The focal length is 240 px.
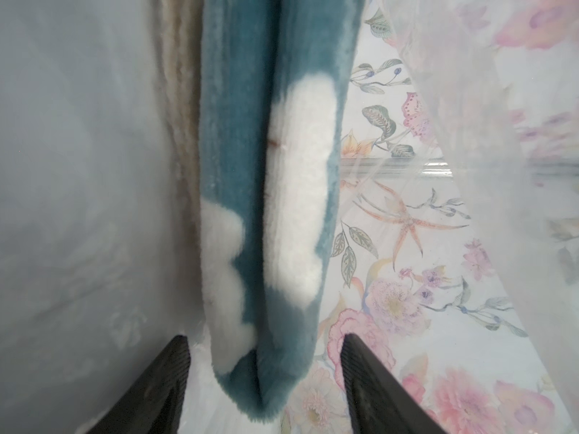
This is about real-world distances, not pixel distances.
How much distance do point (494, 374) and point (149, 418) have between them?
636mm

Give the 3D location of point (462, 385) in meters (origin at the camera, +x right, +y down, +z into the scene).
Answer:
(0.317, 0.293, 0.489)

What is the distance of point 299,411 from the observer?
0.484 metres

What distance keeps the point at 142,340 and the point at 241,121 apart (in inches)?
2.72

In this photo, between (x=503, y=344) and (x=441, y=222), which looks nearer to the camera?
(x=503, y=344)

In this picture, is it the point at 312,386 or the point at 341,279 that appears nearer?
the point at 312,386

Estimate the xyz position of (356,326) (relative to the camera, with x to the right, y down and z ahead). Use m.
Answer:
(0.139, 0.218, 0.539)

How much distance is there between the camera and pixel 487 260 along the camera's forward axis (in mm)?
575

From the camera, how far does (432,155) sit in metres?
0.647

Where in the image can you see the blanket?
[236,150]

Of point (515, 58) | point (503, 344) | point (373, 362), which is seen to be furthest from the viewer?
point (503, 344)

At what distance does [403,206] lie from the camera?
2.103 feet

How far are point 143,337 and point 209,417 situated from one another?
0.290ft

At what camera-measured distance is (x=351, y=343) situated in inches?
3.59

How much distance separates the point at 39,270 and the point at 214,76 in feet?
0.183

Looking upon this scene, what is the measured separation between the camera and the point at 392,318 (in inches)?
21.30

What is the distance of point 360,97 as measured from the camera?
0.523 meters

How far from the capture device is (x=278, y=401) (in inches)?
3.64
